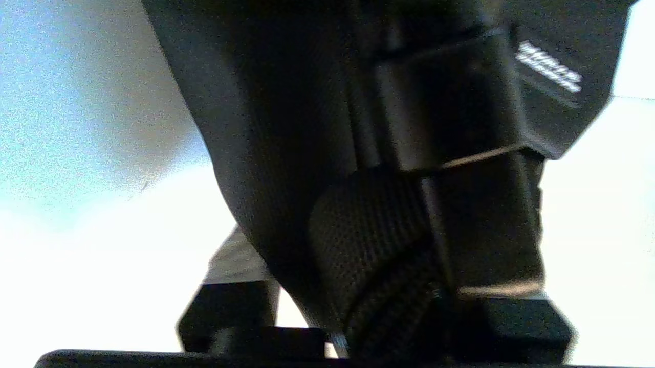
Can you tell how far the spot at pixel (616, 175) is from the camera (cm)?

54.4 centimetres.

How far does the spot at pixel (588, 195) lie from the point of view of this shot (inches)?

The spot at pixel (588, 195) sits about 22.0 inches away.

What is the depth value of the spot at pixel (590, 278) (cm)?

Around 52.2 centimetres.

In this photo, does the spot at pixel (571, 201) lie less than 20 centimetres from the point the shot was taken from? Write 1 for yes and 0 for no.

0

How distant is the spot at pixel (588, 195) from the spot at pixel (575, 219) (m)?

About 0.045 metres apart.

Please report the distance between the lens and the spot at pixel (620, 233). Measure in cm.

Estimated at 52.1 centimetres.

